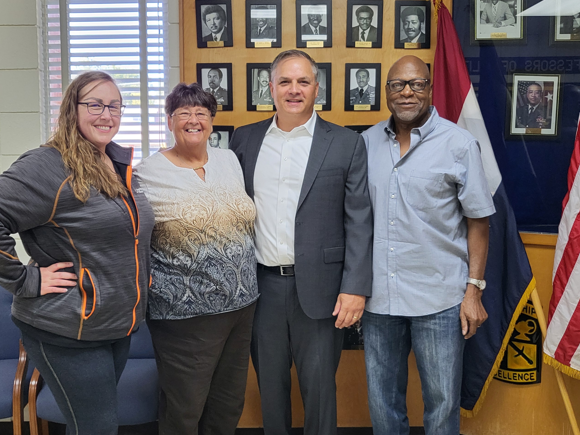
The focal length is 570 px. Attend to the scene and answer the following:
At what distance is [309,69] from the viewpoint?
7.09ft

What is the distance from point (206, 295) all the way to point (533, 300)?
1432mm

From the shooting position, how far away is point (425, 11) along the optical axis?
9.31 ft

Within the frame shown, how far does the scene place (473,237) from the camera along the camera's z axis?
2158 mm

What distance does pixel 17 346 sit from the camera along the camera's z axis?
2.64 metres

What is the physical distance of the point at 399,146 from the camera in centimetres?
221

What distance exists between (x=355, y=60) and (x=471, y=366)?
5.15 ft

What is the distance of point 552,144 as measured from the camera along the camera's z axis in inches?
109

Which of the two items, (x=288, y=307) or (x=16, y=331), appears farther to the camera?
(x=16, y=331)

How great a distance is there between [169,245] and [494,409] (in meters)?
1.80

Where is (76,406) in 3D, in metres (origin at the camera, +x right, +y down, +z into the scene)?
(-0.67, 0.59, 1.74)

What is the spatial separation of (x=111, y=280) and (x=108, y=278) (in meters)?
0.01

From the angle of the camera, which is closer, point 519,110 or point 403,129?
point 403,129

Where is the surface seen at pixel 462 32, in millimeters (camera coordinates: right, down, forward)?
(844, -908, 2857)

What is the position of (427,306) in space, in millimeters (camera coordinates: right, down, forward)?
(506, 328, 2101)

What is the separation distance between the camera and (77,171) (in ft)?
5.47

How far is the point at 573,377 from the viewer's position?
2.39m

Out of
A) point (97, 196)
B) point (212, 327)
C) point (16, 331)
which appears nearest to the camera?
point (97, 196)

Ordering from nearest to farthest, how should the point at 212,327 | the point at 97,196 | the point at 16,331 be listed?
the point at 97,196
the point at 212,327
the point at 16,331

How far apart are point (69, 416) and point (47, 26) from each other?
1991mm

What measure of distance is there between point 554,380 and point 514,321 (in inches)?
13.8

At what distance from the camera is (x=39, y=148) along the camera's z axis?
1.71m

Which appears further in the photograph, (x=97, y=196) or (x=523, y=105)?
(x=523, y=105)
